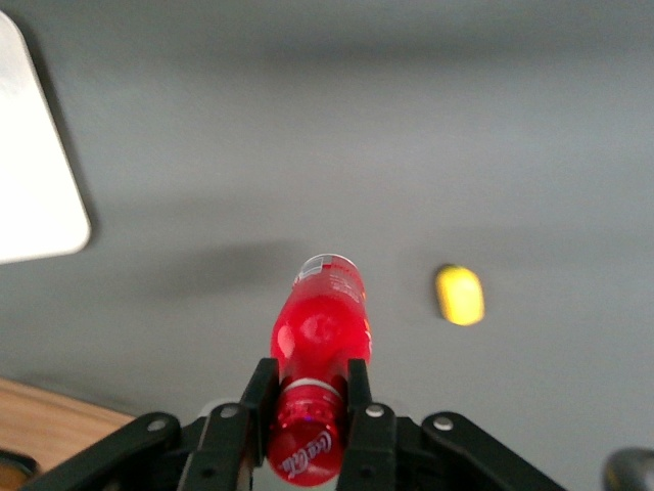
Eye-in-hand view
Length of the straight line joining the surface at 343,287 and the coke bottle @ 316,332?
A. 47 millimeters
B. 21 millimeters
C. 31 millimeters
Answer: A
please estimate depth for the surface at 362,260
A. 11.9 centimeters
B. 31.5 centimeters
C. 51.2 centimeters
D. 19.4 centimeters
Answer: C
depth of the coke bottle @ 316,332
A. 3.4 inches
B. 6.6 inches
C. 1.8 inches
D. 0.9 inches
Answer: B
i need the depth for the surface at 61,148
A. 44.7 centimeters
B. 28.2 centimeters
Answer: A
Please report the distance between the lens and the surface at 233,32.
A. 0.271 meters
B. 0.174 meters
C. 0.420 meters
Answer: C
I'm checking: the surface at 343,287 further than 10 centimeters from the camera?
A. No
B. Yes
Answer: B
